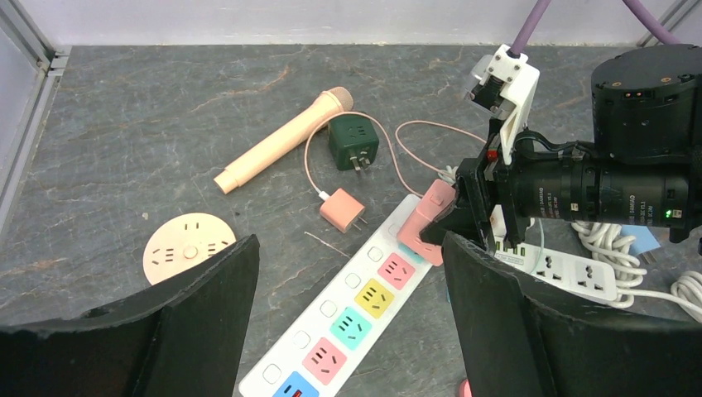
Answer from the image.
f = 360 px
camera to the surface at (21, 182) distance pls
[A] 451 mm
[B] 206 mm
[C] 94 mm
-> A
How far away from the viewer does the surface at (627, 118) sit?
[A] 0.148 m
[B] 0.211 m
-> B
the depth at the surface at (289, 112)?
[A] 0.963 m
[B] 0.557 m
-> B
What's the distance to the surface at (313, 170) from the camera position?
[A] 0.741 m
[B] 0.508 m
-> B
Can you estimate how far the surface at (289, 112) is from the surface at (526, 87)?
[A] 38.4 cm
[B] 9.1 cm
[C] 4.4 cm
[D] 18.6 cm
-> A
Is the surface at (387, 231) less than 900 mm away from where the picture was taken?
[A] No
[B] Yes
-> B
